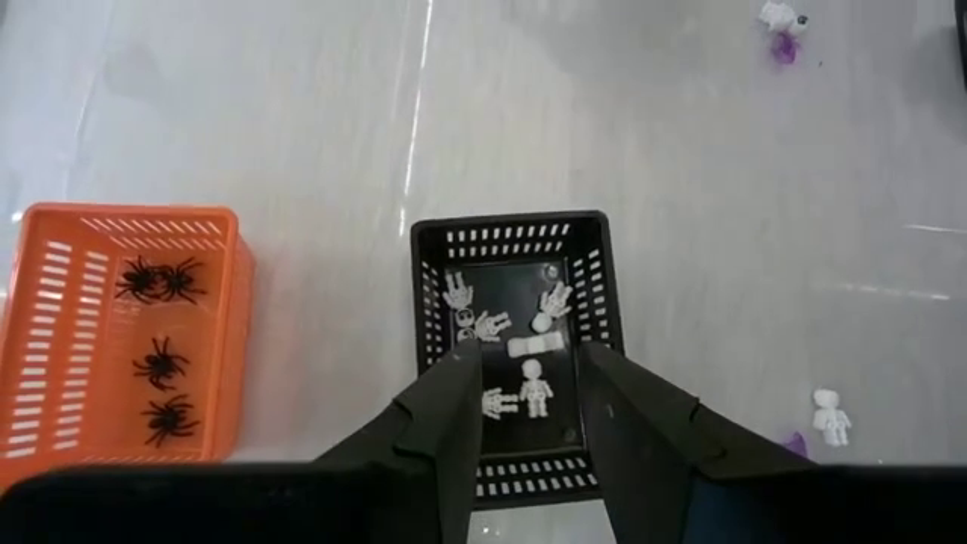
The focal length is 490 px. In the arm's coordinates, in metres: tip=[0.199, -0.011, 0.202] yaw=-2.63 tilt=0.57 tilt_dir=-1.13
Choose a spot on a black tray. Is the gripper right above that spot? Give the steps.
Black tray: pixel (514, 348)
Going straight down, the gripper lands at: (490, 377)
Gap right in the picture ≈ 0.014 m
Gap up in the picture ≈ 0.017 m
Picture right, in the arm's axes = (cos(yaw), sin(yaw)) = (cos(-2.63), sin(-2.63)) = (-0.872, -0.490)
Picture up, in the arm's axes = (-sin(yaw), cos(yaw)) = (0.490, -0.872)
Move = gap right × picture right + gap up × picture up = 0.014 × (-0.872, -0.490) + 0.017 × (0.490, -0.872) = (-0.004, -0.022) m
Target = tip + move = (0.199, -0.011) + (-0.004, -0.022) = (0.195, -0.033) m
Length of the move = √((-0.004)² + (-0.022)²) = 0.022 m
Lined up (within 0.02 m)? 0.022 ≥ 0.02, so no
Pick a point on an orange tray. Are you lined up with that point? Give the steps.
Orange tray: pixel (129, 340)
Going straight down, the gripper lands at: (490, 377)
Gap right in the picture ≈ -0.226 m
Gap up in the picture ≈ 0.021 m
Picture right, in the arm's axes = (cos(yaw), sin(yaw)) = (cos(-2.63), sin(-2.63)) = (-0.872, -0.490)
Picture up, in the arm's axes = (-sin(yaw), cos(yaw)) = (0.490, -0.872)
Move = gap right × picture right + gap up × picture up = -0.226 × (-0.872, -0.490) + 0.021 × (0.490, -0.872) = (0.207, 0.092) m
Target = tip + move = (0.199, -0.011) + (0.207, 0.092) = (0.406, 0.081) m
Length of the move = √(0.207² + 0.092²) = 0.227 m
Lined up (within 0.02 m)? 0.227 ≥ 0.02, so no
